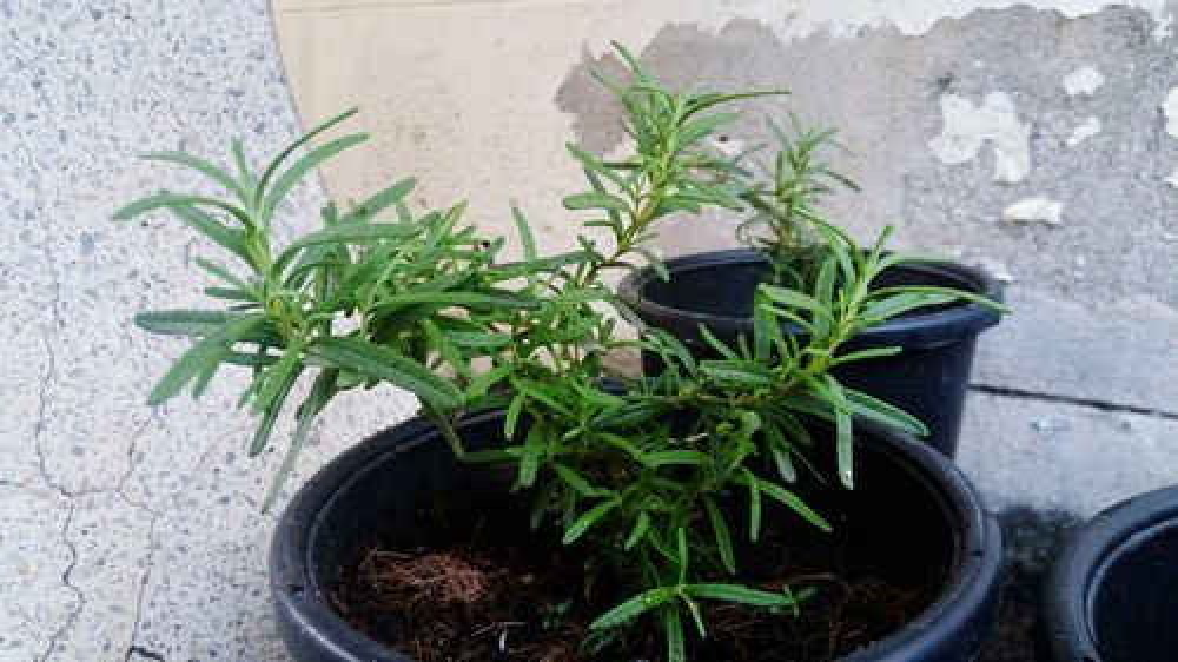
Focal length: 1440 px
Tell me how far into the scene the potted plant seen at (x=576, y=441) sits, measured from the camera. Tell me briefly.
The distance between the lens and the potted plant seen at (x=576, y=441) is 19.0 in.
Determine whether pixel (x=144, y=76) is positioned at a distance of less than 60 in from the camera.
Yep.
Is pixel (x=81, y=229) farther from the camera than the green foliage seen at (x=561, y=345), or is it the other way around? Tell me briefly.
As for pixel (x=81, y=229) and the green foliage seen at (x=561, y=345), the farther away is pixel (x=81, y=229).
What is the depth value of the large black pot seen at (x=420, y=469)? Tell me briefly.
The range from the camera to the large black pot seen at (x=420, y=469) is 21.6 in.
Is distance camera to pixel (x=69, y=156) smaller than 18 in?
Nope.
Distance of pixel (x=159, y=133) from the lens? Tell me briefly.
Measured from the camera, pixel (x=159, y=133) is 26.7 in away.
